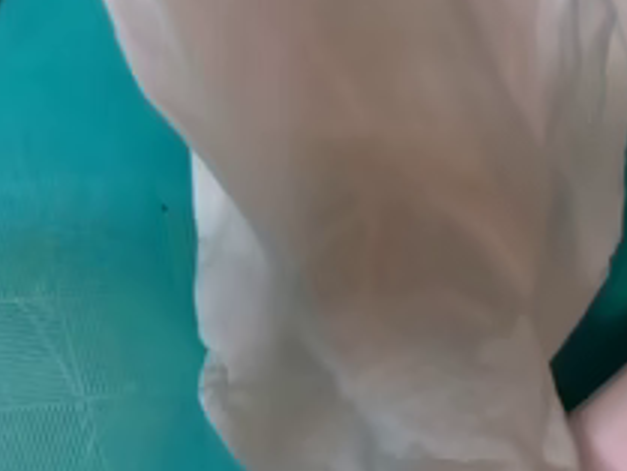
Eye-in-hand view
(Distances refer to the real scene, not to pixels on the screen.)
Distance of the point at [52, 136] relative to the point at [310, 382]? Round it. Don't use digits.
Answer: four centimetres
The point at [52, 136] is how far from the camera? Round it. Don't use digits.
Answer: ten centimetres
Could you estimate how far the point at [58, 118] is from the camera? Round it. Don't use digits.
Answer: ten centimetres
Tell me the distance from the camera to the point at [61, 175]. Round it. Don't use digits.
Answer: ten centimetres
